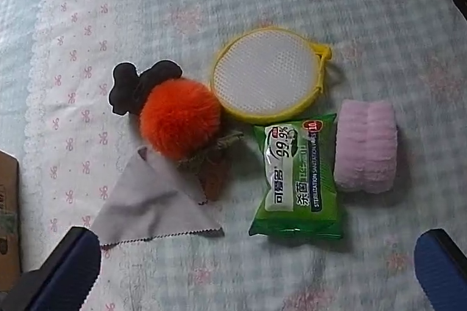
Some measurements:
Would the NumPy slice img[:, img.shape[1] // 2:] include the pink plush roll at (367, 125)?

yes

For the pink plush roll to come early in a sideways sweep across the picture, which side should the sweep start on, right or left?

right

